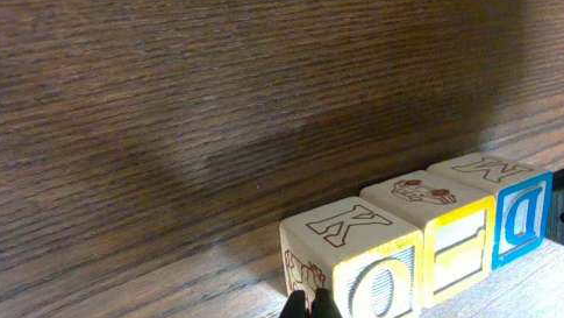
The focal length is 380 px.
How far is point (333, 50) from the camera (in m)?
0.112
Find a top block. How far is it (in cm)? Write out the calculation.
Pixel: (518, 182)
Edge pixels: (477, 153), (538, 245)
Size in pixels = √((538 - 477)² + (245 - 153)²) = 110 px
Actual size ≈ 4.0 cm
Distance from the camera = focal length · actual size / size in pixels = 380 · 4.0 / 110 = 13.8 cm
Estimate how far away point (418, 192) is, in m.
0.124
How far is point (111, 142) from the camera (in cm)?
8.6
